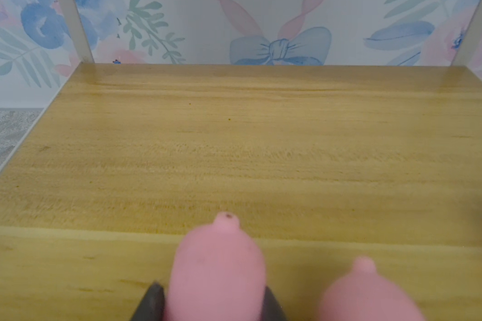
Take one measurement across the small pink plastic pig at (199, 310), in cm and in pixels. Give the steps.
Real span ~ 2.6 cm
Endpoints: (164, 313), (261, 305)
Span in the image = sqrt((261 - 164)**2 + (313 - 305)**2) = 97 px
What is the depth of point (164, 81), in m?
0.220
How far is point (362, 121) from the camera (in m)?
0.180
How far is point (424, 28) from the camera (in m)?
0.418
